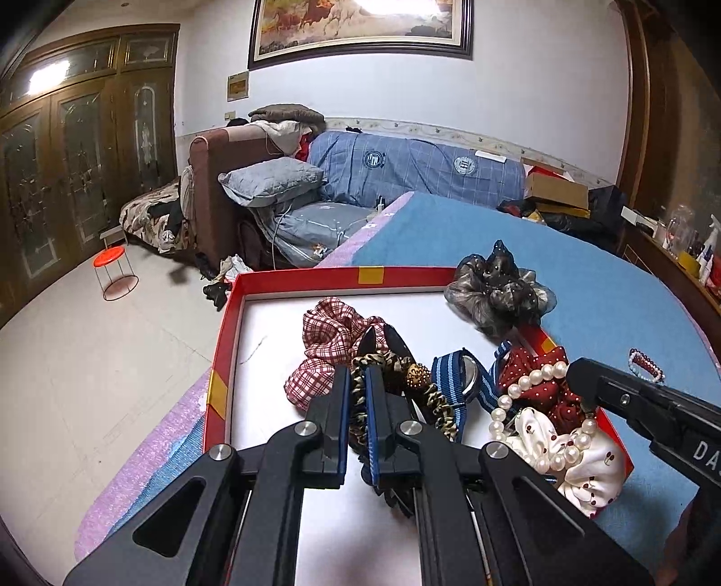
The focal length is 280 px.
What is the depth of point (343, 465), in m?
0.069
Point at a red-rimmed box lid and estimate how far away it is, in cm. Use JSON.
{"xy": [224, 334], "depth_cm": 18.1}
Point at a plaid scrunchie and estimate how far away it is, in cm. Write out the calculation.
Pixel: (331, 336)
Edges: (283, 386), (355, 310)
Size in pixels = sqrt((355 - 283)^2 + (386 - 310)^2) = 105 px
Actual size: about 6.9 cm
Distance from the camera = focal length * actual size / size in pixels = 280 * 6.9 / 105 = 18.4 cm
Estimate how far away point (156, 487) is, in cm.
10.0
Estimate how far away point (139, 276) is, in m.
1.657
